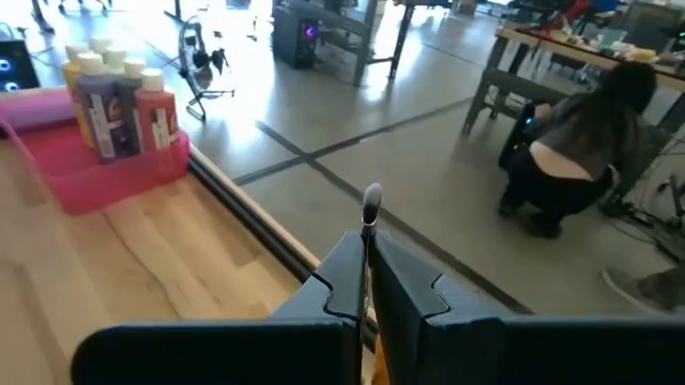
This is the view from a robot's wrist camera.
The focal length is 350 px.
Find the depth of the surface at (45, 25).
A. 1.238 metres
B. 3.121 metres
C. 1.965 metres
B. 3.121 metres
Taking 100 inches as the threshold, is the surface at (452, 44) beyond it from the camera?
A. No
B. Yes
B. Yes
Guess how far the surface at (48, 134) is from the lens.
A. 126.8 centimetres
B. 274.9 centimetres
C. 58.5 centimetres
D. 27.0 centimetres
C. 58.5 centimetres
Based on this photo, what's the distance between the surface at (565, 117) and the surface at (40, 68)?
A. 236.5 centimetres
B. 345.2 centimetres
B. 345.2 centimetres
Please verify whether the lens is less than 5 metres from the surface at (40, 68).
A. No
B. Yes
B. Yes
